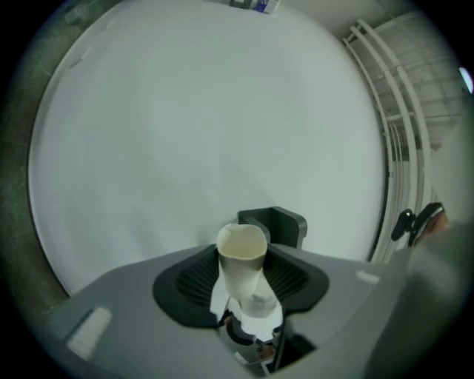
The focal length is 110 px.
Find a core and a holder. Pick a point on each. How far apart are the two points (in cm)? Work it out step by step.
Core: pixel (241, 260), depth: about 9.0 cm
Holder: pixel (280, 225), depth: about 21.1 cm
Offset in the image plane: about 8.2 cm
Depth offset = 21.1 - 9.0 = 12.1 cm
Straight-line distance = sqrt(offset in the image plane^2 + depth offset^2) = sqrt(8.2^2 + 12.1^2) = 14.6 cm
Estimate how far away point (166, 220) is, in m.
0.192
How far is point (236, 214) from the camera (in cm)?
22.4
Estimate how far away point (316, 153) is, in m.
0.244
